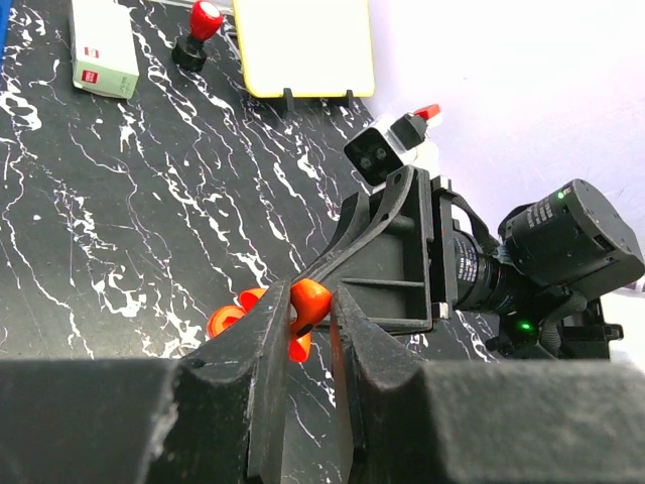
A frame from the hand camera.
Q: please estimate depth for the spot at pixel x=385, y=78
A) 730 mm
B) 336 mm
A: A
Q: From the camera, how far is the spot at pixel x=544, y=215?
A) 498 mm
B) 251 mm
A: B
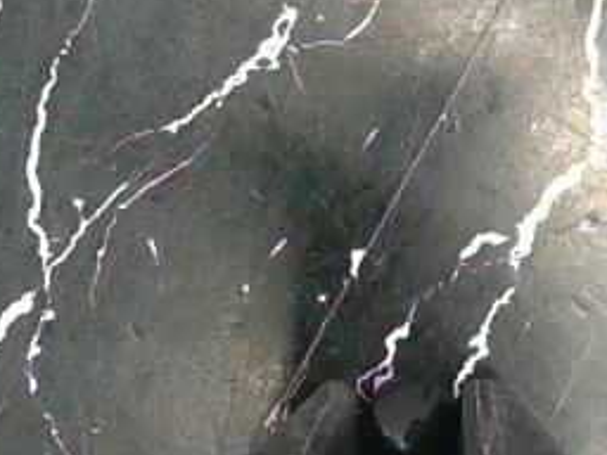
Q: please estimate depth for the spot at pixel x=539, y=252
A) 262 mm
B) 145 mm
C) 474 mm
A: B
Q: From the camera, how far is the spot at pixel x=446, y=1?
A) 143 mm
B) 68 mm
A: A
